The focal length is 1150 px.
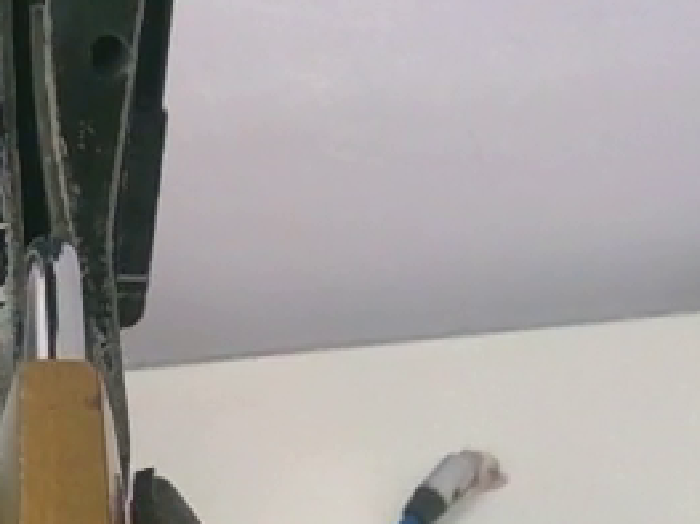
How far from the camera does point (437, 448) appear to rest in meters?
0.861

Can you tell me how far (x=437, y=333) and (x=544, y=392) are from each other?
15.7 cm

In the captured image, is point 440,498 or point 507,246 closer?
point 440,498

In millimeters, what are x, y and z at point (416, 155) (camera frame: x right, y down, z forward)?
(47, -82, 956)

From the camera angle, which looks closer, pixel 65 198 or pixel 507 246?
pixel 65 198

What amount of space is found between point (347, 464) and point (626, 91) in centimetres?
37.4

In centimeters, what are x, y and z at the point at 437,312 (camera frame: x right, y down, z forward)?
(7.1, 4.6, 104.9)

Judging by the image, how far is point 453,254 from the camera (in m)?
1.020

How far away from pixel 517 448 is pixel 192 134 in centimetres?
33.3

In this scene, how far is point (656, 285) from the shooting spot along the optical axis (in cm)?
110.4

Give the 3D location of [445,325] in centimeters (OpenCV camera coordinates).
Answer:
(7.9, 5.8, 106.0)

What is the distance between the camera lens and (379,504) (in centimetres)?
80.3

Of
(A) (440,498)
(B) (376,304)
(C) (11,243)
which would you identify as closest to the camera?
(C) (11,243)

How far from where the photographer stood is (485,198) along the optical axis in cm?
99.7

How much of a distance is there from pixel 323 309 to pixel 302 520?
0.875 ft

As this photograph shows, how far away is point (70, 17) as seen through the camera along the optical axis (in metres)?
0.199

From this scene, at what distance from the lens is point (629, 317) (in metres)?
1.115

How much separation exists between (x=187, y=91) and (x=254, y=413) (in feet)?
0.806

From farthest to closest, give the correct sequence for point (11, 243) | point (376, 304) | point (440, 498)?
point (376, 304) > point (440, 498) > point (11, 243)

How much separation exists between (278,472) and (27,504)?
0.732 metres

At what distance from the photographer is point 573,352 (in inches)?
38.46

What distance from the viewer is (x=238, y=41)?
0.858 meters
